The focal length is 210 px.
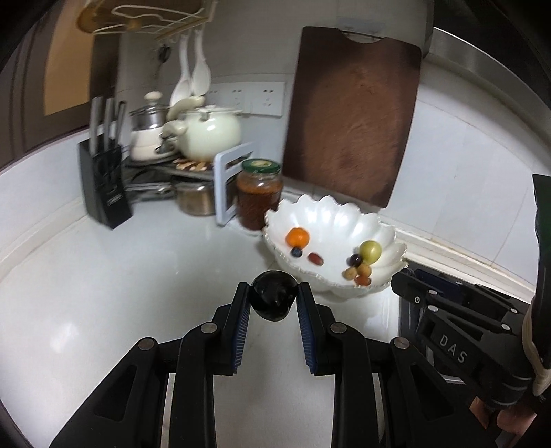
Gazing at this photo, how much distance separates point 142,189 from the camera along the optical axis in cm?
48.1

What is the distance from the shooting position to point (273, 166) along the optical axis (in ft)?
1.353

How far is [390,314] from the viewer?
30.6cm

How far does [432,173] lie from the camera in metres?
0.364

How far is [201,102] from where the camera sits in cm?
36.4

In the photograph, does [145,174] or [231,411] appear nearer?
[231,411]

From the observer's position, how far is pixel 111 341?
21.1cm

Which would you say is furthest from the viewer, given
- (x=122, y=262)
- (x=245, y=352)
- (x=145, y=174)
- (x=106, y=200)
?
(x=145, y=174)

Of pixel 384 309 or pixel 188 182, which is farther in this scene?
pixel 188 182

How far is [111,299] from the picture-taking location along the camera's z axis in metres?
0.270

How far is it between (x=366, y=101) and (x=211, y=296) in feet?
1.534

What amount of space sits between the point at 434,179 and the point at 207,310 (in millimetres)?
529

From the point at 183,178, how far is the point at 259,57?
0.362 metres

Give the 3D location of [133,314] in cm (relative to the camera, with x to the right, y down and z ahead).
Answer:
(-21.5, 12.5, 26.0)

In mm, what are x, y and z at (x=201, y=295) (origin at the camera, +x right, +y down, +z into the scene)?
(-113, 99, 315)

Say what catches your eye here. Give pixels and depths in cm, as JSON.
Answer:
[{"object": "white desk", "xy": [121, 276], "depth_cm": 31.6}, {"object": "jar", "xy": [259, 198], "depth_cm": 42.0}, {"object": "smooth dark fruit", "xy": [274, 296], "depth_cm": 11.0}, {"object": "cutting board", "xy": [351, 114], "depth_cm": 36.8}]

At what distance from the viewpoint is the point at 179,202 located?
0.500 metres

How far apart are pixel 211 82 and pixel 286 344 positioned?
652 mm
